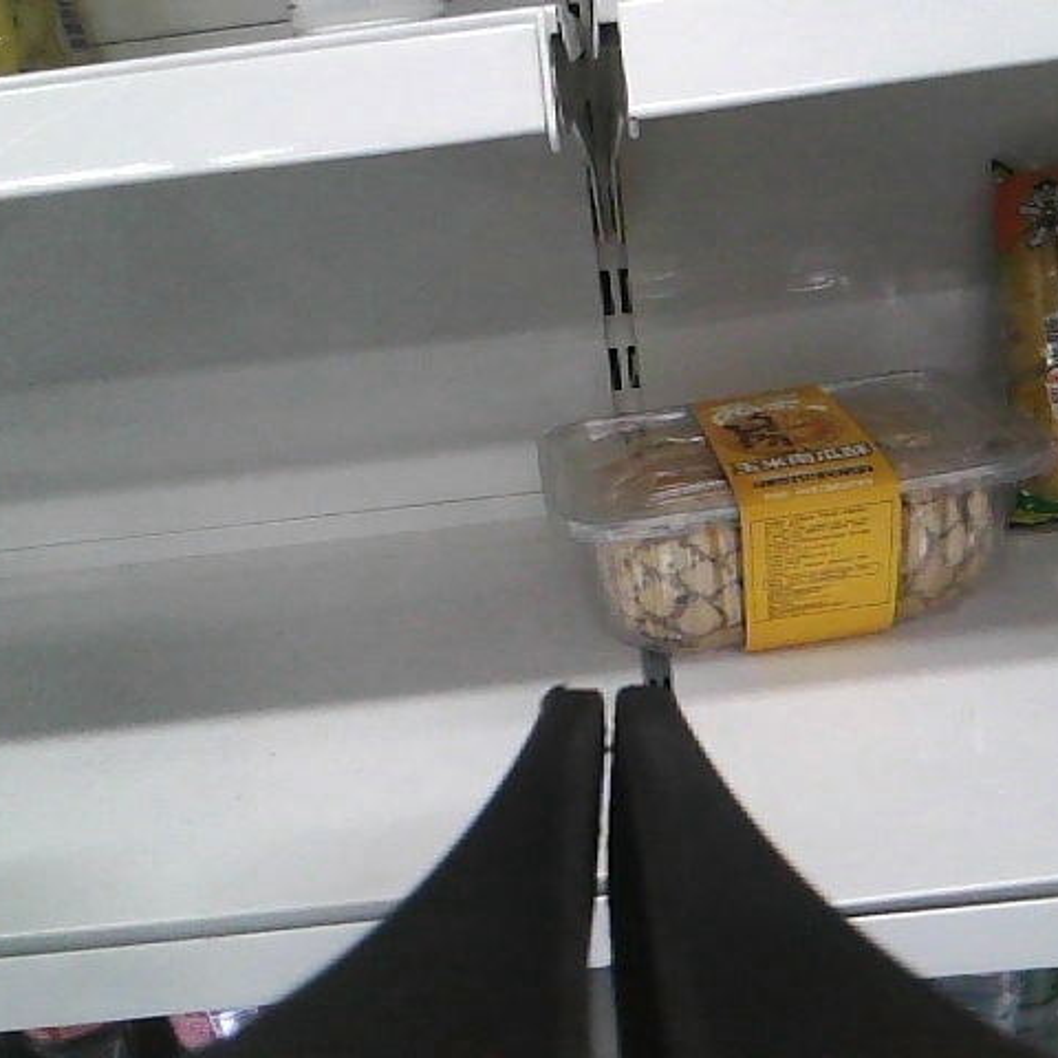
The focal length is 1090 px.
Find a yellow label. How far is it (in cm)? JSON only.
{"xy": [814, 483], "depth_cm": 49.4}
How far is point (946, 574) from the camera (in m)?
0.531
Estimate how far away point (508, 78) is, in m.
0.292
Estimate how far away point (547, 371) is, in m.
0.689
